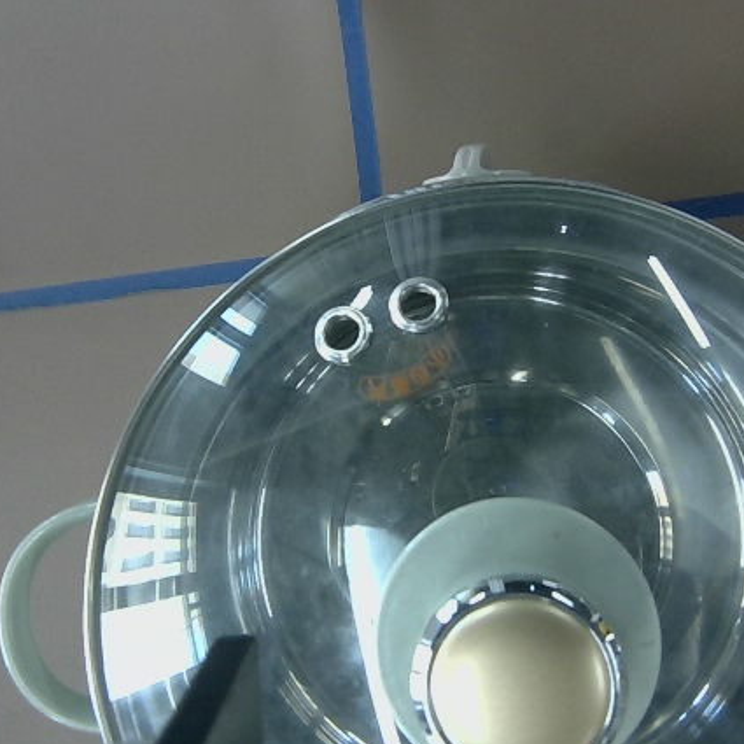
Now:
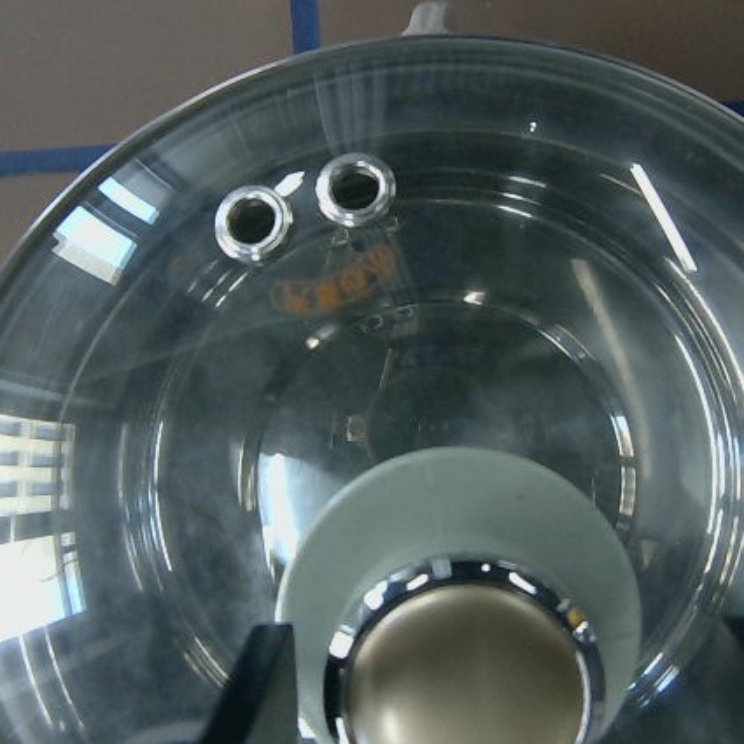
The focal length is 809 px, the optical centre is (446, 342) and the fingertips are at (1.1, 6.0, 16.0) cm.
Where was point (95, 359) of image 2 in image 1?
[218, 444]
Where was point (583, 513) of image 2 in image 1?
[610, 547]
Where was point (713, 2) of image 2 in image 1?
[713, 112]
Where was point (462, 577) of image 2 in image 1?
[514, 593]
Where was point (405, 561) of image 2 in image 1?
[468, 583]
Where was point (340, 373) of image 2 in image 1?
[412, 444]
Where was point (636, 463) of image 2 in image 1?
[671, 511]
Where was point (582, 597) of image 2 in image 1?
[610, 612]
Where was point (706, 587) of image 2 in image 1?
out of view
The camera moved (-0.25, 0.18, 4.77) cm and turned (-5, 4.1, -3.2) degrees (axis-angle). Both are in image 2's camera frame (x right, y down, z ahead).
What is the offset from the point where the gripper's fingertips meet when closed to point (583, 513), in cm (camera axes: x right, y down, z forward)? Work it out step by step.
Same point in image 1: (610, 547)
Lens distortion: small
Corrected for the turn = (610, 547) rotated by (5, -4.1, 3.2) degrees = (539, 478)
Parallax in x = 539 - 583 = -44 px
Pixels from centre = 539 - 446 = 93 px
Depth = (focal length · move right - pixels from centre · move ahead) / parallax = (809 · (-0.25) - 93 · 4.77) / (-44) = (-202.25 - 443.61) / (-44) = -645.86 / (-44) = 14.7 cm
Right of the camera = (x - centre x) · depth / focal length = (583 - 446) · 14.7 / 809 = 2.5 cm
Down from the camera = (y - centre y) · depth / focal length = (513 - 342) · 14.7 / 809 = 3.1 cm
Offset = (right, down, depth) - fingertips = (2.5, 3.1, 14.7) - (1.1, 6.0, 16.0) = (1.4, -2.9, -1.3) cm
Between the fingers? no
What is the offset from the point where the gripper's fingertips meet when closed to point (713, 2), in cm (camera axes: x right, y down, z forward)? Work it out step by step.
Same point in image 1: (713, 112)
Lens distortion: small
Corrected for the turn = (713, 112) rotated by (5, -4.1, 3.2) degrees = (671, 53)
Parallax in y = 53 - 2 = 51 px
Pixels from centre = 53 - 342 = -289 px
Depth = (focal length · move down - pixels from centre · move ahead) / parallax = (809 · 0.18 - (-289) · 4.77) / 51 = (145.62 - (-1378.53)) / 51 = 1524.15 / 51 = 29.9 cm
Right of the camera = (x - centre x) · depth / focal length = (713 - 446) · 29.9 / 809 = 9.9 cm
Down from the camera = (y - centre y) · depth / focal length = (2 - 342) · 29.9 / 809 = -12.6 cm
Offset = (right, down, depth) - fingertips = (9.9, -12.6, 29.9) - (1.1, 6.0, 16.0) = (8.8, -18.6, 13.9) cm
Between the fingers? no
